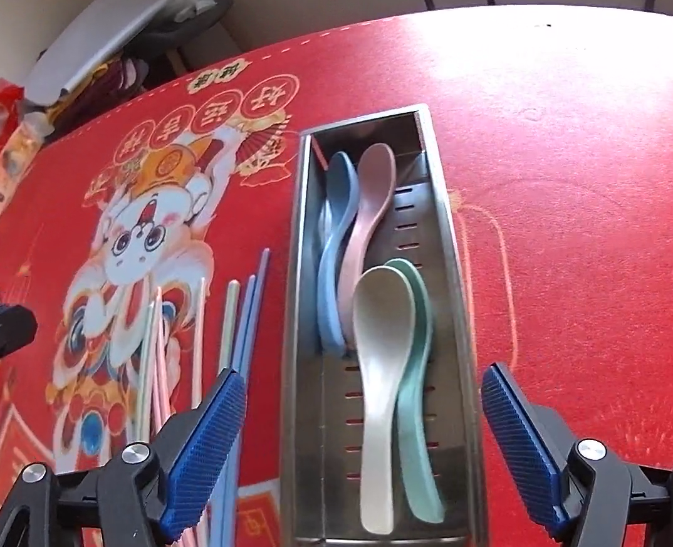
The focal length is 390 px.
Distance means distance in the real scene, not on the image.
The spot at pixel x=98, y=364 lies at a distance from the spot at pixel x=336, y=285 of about 0.239 meters.
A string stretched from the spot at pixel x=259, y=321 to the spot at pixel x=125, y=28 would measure 0.949 meters.
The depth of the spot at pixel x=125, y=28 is 0.736 meters.
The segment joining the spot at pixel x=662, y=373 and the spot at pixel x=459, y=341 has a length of 0.135 meters.
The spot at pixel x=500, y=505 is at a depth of 0.165 meters.
